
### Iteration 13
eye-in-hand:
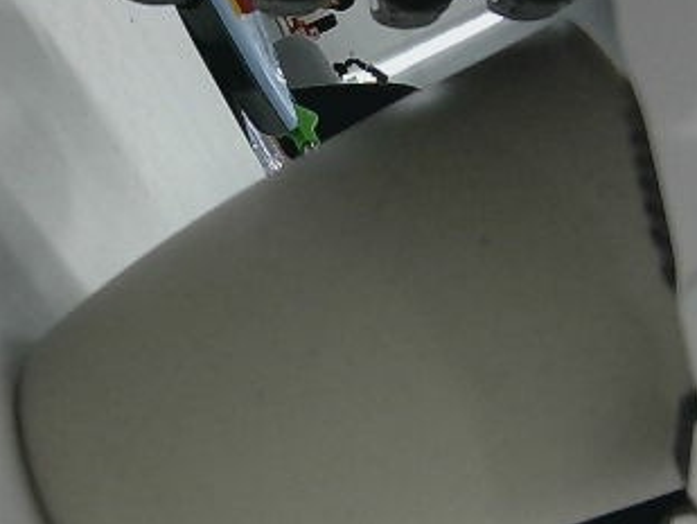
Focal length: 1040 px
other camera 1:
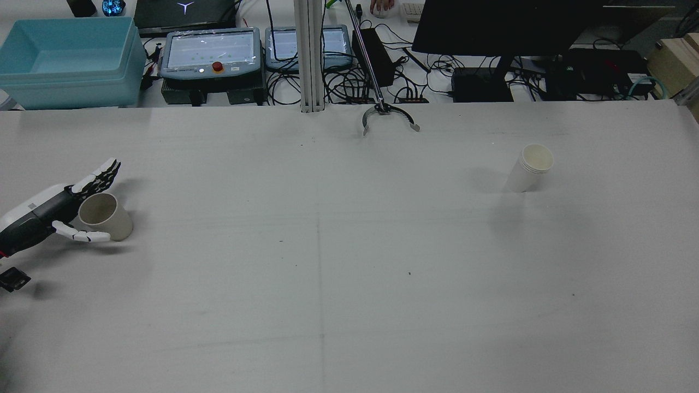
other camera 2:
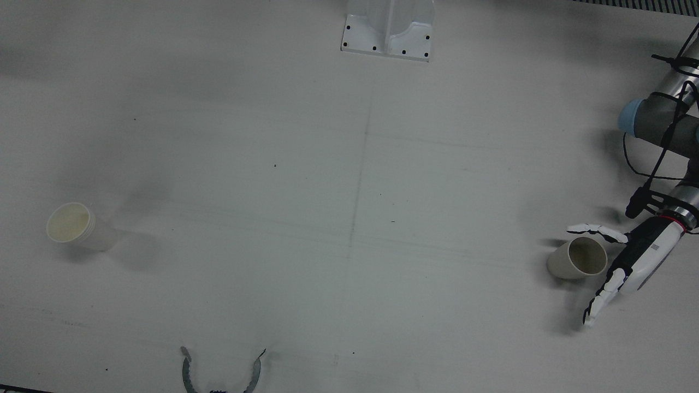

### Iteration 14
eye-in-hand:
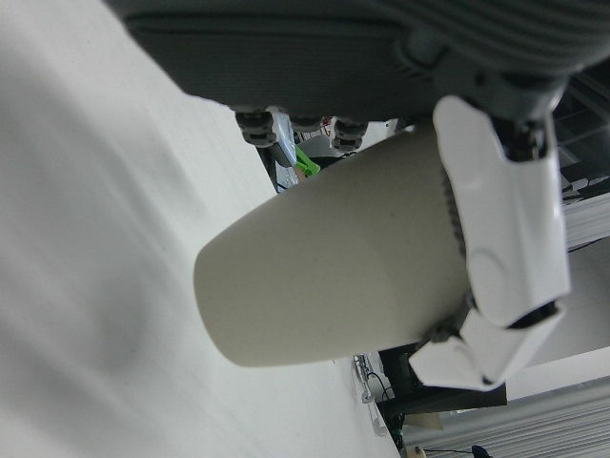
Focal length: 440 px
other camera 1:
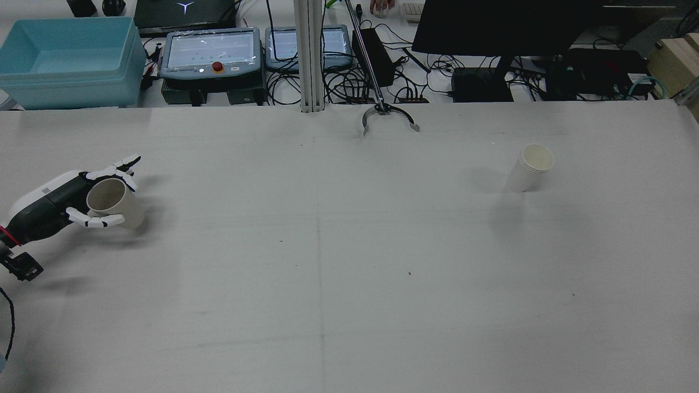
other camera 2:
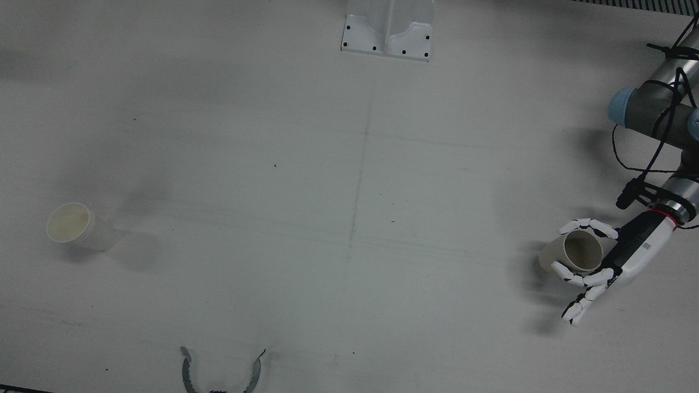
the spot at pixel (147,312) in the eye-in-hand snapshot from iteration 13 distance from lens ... 15.9 centimeters
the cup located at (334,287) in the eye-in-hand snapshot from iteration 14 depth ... 13.0 centimeters
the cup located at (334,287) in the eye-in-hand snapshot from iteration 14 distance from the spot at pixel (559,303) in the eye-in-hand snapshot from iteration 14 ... 5.9 centimeters
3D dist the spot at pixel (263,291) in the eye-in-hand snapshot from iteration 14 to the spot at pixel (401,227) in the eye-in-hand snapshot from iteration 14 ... 4.8 centimeters
